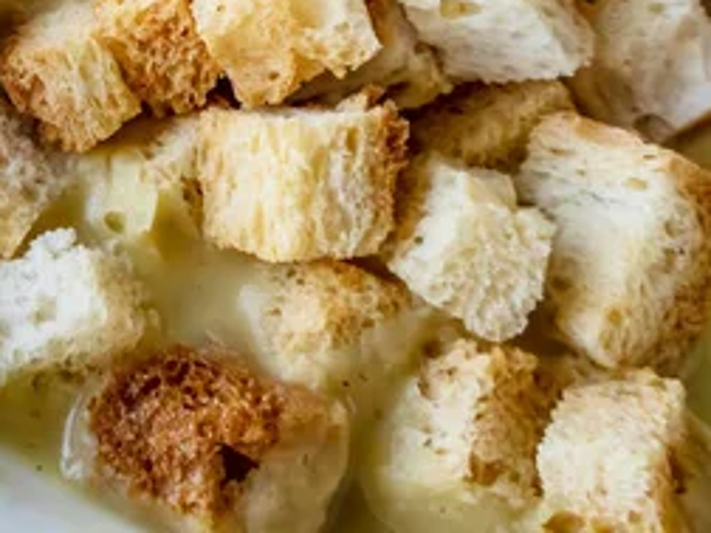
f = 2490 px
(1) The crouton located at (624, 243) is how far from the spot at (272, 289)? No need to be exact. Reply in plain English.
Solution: 23 mm or so.
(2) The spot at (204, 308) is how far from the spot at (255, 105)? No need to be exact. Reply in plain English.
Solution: 14 mm or so.
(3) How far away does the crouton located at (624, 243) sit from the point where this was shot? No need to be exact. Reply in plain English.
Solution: The depth is 161 mm.
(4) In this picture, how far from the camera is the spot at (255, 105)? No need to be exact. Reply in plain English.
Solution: About 164 mm from the camera.
